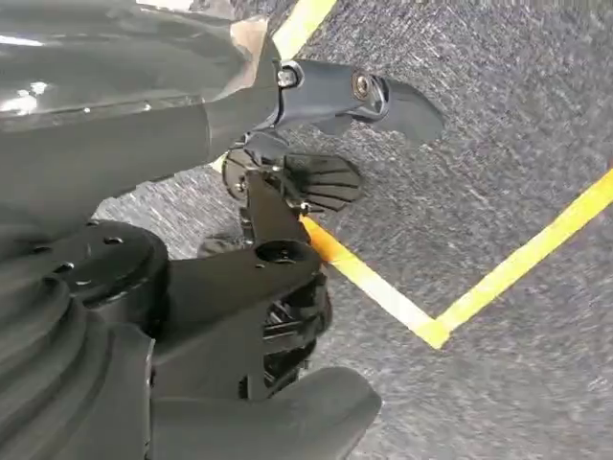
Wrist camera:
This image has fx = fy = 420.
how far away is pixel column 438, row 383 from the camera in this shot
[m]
0.675
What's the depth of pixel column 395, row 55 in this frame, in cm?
50.2
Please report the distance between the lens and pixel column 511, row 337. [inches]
24.4
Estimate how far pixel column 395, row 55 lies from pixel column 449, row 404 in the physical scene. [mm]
561
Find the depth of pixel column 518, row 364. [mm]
635
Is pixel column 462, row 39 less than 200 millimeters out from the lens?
No.
